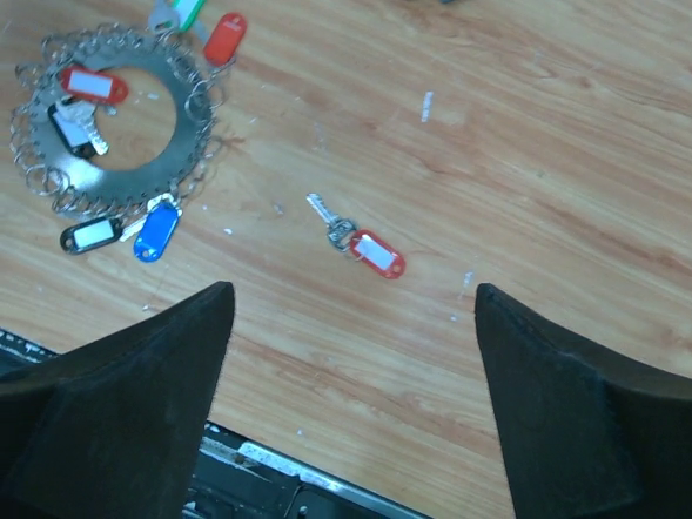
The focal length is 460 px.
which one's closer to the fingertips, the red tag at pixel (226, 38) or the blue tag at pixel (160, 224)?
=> blue tag
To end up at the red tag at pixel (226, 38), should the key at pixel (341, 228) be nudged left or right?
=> left
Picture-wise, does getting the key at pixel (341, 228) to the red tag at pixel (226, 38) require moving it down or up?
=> up
